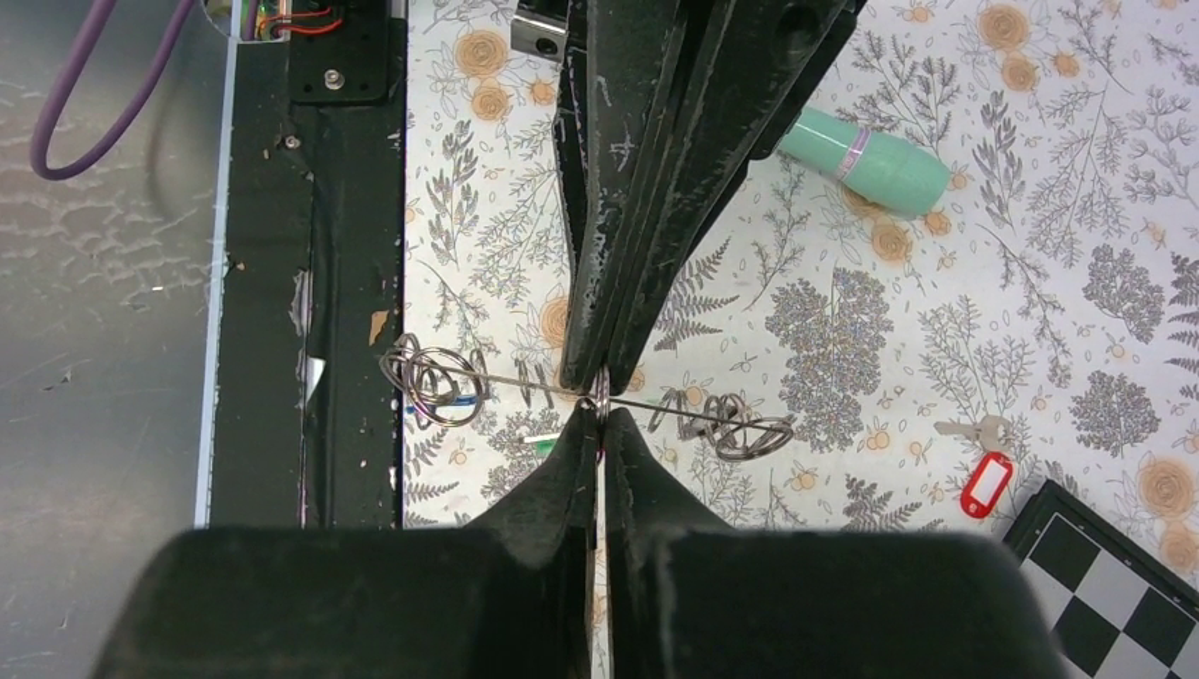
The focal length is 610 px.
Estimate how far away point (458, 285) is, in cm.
42.6
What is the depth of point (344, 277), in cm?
42.3
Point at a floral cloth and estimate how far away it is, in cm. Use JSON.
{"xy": [884, 324], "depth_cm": 43.1}
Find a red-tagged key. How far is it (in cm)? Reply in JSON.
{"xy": [993, 474], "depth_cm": 41.4}
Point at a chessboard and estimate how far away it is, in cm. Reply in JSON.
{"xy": [1117, 604], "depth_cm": 38.4}
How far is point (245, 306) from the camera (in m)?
0.42
